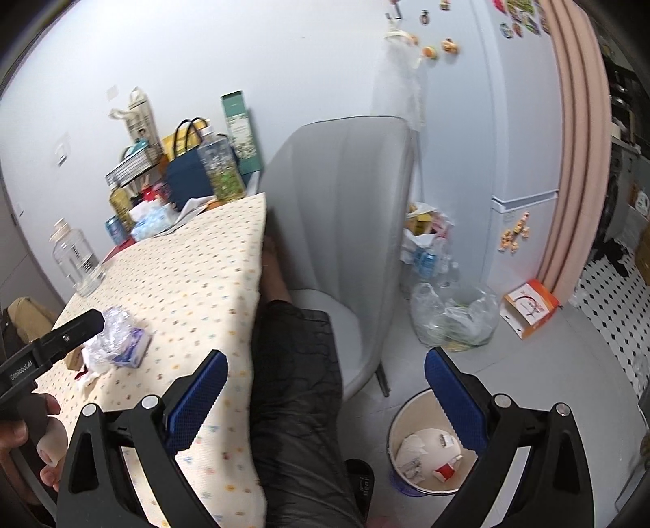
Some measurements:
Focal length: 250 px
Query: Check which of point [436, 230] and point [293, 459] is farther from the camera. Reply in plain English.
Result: That would be point [436, 230].
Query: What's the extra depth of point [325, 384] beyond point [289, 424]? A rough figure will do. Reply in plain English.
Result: Around 13 centimetres deeper.
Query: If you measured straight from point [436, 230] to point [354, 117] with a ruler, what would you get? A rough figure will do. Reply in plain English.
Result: Straight line: 73 centimetres.
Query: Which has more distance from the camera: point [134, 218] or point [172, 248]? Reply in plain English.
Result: Point [134, 218].
